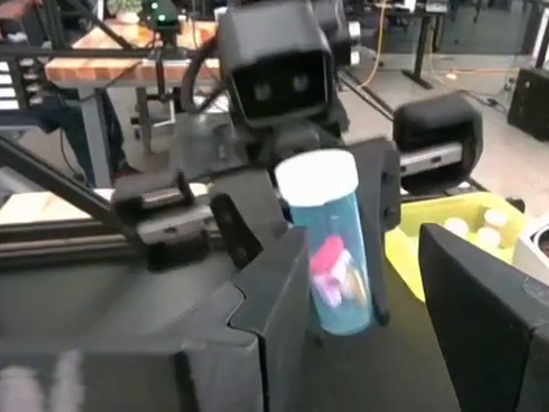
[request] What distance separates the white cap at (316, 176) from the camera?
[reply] 132 mm
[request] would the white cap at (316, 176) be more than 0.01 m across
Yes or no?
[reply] yes
